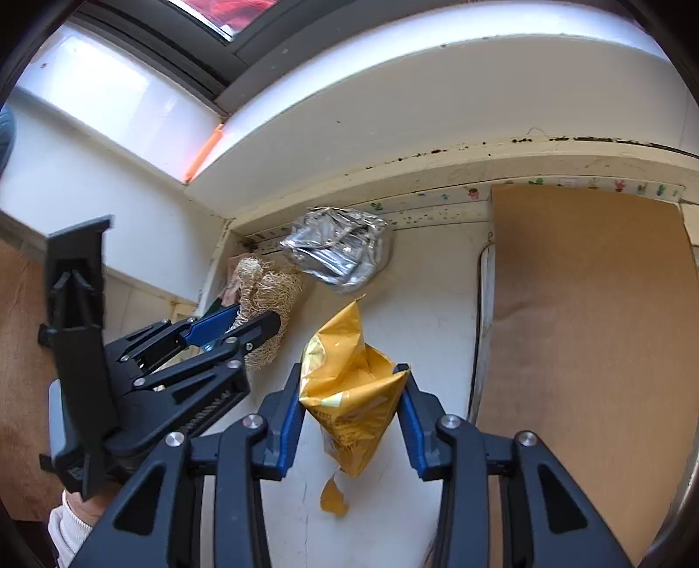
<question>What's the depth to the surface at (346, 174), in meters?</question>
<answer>Roughly 0.189 meters.</answer>
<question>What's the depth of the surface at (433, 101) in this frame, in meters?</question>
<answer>Roughly 0.116 meters.</answer>
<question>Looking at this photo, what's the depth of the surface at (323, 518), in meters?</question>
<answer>Roughly 0.149 meters.</answer>
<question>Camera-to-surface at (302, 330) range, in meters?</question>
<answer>Roughly 0.216 meters.</answer>
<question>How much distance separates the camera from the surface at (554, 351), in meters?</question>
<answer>Roughly 0.106 meters.</answer>
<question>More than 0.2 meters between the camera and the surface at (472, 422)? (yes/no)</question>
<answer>No.</answer>
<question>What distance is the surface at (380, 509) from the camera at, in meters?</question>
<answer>Roughly 0.133 meters.</answer>
